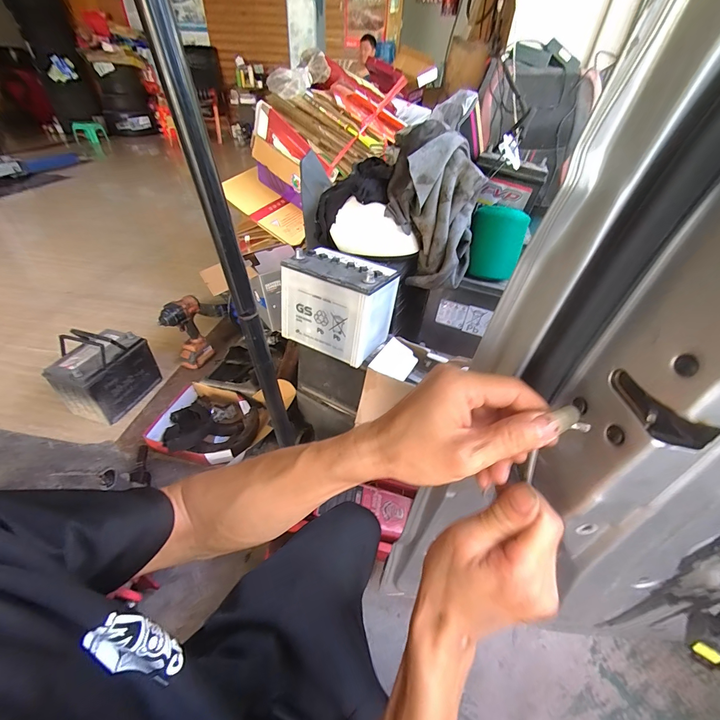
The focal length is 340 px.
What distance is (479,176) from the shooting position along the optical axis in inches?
28.82

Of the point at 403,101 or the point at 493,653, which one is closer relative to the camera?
the point at 493,653

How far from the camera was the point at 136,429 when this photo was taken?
1.075 meters

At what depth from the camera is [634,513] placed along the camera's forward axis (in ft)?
0.750

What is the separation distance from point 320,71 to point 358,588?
1455 millimetres

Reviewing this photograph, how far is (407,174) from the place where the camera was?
29.02 inches

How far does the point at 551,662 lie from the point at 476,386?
33.90 inches

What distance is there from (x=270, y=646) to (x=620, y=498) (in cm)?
51.5

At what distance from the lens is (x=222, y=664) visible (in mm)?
465

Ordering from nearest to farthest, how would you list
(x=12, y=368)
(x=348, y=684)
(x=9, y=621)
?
(x=9, y=621), (x=348, y=684), (x=12, y=368)

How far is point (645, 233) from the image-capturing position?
7.07 inches

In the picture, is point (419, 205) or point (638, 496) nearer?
point (638, 496)

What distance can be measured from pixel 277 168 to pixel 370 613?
1453mm

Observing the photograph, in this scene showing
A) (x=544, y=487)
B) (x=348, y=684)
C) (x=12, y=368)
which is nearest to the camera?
(x=544, y=487)

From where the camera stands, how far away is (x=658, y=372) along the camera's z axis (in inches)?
7.29

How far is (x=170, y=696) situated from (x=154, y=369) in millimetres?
1119

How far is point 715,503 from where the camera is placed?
0.209 meters

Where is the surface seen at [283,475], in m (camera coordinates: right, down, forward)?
(-0.065, 0.098, 0.289)

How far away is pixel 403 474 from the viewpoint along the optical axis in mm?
234

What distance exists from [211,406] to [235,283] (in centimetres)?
75.9

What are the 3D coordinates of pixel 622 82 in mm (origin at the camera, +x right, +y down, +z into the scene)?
(129, -136, 166)

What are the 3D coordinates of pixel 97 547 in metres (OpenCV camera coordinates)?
(-0.191, 0.137, 0.247)

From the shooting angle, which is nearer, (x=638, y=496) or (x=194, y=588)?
(x=638, y=496)
